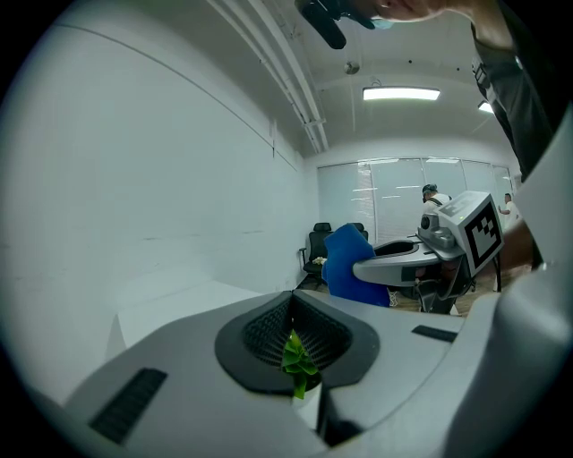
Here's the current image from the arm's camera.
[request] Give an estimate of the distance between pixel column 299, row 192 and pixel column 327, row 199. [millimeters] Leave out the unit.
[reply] 575
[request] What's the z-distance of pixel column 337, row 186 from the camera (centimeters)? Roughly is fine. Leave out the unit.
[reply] 236
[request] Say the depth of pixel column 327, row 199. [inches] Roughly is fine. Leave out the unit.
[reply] 96
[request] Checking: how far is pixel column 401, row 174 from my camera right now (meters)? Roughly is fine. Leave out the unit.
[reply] 1.90
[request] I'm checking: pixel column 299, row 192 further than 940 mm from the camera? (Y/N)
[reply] Y.
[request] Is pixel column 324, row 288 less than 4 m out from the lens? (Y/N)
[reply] Y.
